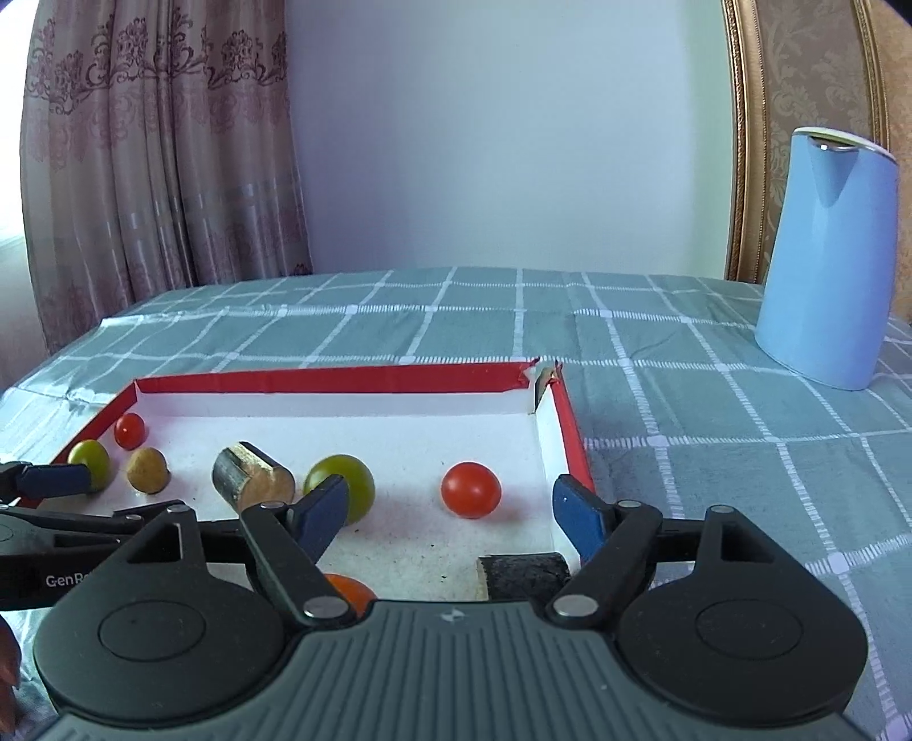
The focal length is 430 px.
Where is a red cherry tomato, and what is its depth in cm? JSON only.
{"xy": [470, 489], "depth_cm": 19.6}
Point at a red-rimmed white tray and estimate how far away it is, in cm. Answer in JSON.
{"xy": [410, 420], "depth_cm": 27.6}
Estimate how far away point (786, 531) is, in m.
0.167
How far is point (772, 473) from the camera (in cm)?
20.6
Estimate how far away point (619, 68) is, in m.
0.748
